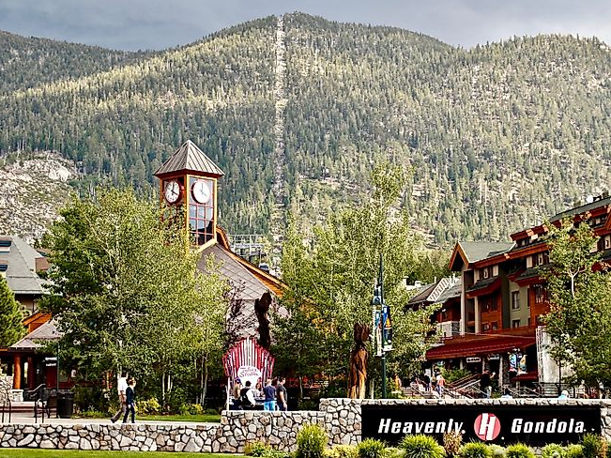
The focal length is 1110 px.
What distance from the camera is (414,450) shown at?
1223 inches

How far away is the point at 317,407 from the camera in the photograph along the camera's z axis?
5486cm

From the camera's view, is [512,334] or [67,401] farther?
[512,334]

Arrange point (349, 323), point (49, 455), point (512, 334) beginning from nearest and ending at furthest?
point (49, 455), point (349, 323), point (512, 334)

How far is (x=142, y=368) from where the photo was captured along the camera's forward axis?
2061 inches

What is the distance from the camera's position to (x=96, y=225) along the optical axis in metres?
53.2

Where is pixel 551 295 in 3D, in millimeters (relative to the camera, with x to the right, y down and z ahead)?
(12749, 3431, 57617)

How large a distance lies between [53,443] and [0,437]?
1.49 meters

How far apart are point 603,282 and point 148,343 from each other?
2223 cm

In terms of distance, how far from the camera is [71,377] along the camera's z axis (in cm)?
6311

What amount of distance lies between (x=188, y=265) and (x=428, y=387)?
17.8 m

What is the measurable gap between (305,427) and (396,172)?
23364mm

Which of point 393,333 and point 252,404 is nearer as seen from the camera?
point 252,404

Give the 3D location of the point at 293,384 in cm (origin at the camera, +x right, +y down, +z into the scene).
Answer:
(-67, 846, 6033)

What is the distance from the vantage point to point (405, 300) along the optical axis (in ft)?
174

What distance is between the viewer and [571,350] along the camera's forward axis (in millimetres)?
56280

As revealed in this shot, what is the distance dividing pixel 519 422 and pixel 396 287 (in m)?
19.0

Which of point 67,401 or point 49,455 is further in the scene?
point 67,401

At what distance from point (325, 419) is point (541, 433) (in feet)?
21.8

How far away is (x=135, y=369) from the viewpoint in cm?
5228

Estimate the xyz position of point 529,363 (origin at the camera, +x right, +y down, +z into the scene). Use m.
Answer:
(15.29, 9.18, 75.75)

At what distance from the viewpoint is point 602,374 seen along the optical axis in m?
51.5

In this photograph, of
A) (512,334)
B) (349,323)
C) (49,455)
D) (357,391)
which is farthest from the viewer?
(512,334)
